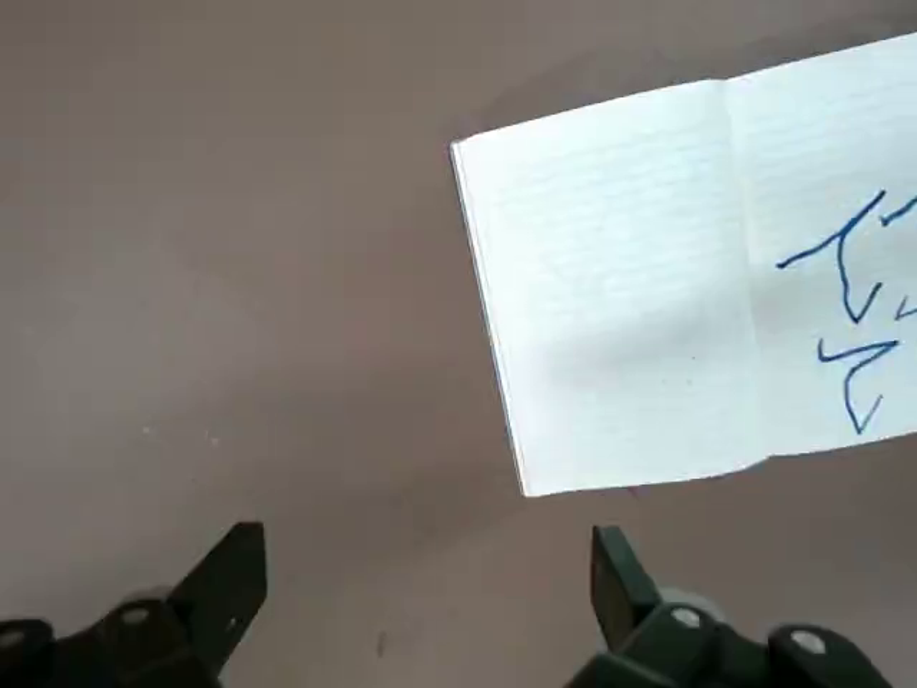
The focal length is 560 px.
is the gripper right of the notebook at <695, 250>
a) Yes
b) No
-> b)
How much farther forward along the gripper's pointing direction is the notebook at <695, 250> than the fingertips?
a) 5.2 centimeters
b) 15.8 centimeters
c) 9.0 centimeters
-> b)
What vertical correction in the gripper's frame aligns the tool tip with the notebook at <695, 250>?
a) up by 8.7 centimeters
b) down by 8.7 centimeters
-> a)
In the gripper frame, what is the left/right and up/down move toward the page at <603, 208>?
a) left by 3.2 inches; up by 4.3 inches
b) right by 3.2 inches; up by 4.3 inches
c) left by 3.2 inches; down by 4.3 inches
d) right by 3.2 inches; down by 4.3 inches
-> b)
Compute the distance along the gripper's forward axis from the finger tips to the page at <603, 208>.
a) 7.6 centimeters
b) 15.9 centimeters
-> b)
